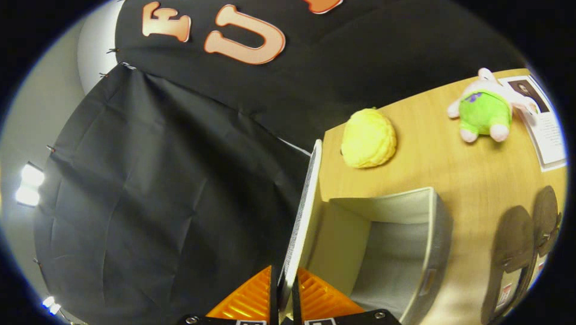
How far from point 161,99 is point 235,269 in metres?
1.01

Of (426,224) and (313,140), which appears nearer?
(426,224)

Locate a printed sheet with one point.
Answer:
[549, 135]

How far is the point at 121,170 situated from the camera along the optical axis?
0.68m

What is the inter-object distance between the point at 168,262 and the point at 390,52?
3.873 ft

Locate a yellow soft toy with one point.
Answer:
(369, 138)

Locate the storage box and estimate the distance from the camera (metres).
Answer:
[402,244], 0.297 metres

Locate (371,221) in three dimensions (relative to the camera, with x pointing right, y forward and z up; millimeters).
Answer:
(178, 372, -136)

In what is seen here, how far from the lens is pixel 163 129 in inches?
30.09

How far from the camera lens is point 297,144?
1.10 meters

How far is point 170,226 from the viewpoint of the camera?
2.234 feet

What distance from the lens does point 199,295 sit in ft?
1.99

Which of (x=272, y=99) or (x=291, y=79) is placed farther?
(x=272, y=99)

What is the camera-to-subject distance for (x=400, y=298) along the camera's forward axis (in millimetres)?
225

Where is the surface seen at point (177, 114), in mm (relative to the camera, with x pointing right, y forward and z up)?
(-528, 826, 286)

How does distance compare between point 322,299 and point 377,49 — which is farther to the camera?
point 377,49

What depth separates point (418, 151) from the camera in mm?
400

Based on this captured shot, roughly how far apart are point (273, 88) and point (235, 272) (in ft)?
3.03

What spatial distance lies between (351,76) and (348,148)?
1.071 ft

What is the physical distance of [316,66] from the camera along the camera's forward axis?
23.90 inches

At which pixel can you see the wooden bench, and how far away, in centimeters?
(432, 165), 35.0 centimeters
